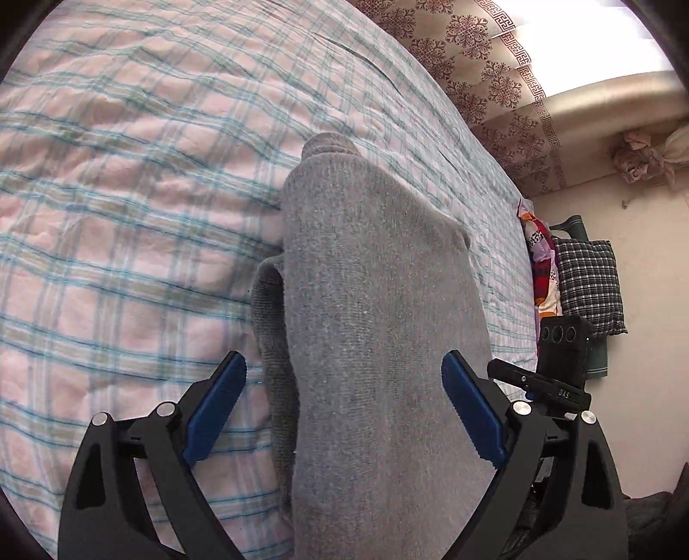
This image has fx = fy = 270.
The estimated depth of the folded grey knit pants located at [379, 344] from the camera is 3.7 inches.
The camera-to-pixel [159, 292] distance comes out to 3.9 inches.
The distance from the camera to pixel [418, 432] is 4.6 inches.
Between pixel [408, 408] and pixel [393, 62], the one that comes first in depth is pixel [408, 408].
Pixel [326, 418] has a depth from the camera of 2.9 inches.
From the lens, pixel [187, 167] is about 4.5 inches away.
